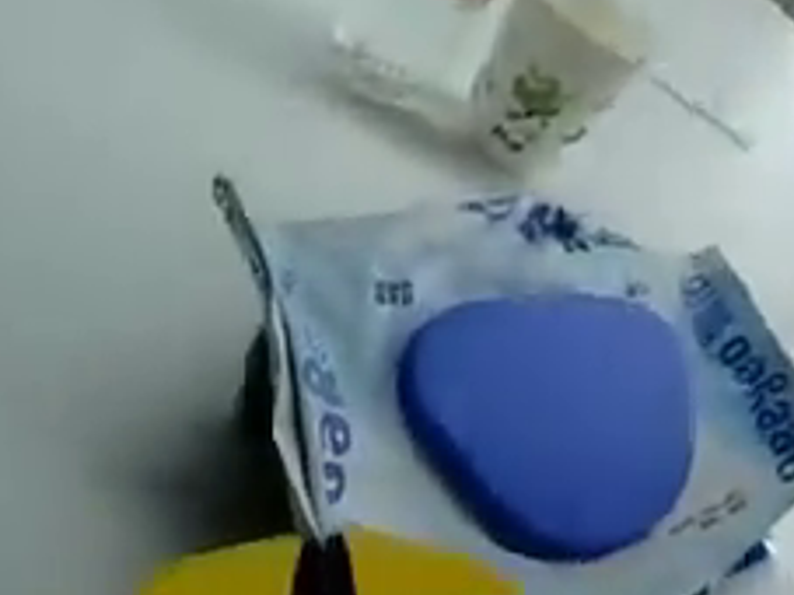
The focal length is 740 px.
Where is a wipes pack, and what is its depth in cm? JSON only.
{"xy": [351, 285], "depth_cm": 16.8}
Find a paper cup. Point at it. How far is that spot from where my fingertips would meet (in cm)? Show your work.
Where the fingertips would meet: pixel (310, 494), depth ≈ 12.4 cm
Paper cup: pixel (568, 50), depth ≈ 28.1 cm
Forward = object depth − fingertip depth = 28.1 − 12.4 = 15.7 cm
Right of the fingertips ≈ 10.0 cm
Down from the fingertips ≈ -11.4 cm
Distance = √(forward² + right² + down²) = √(15.7² + 10.0² + (-11.4)²) = 21.8 cm
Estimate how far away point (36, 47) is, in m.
0.27
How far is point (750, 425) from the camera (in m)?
0.21
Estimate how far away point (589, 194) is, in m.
0.35
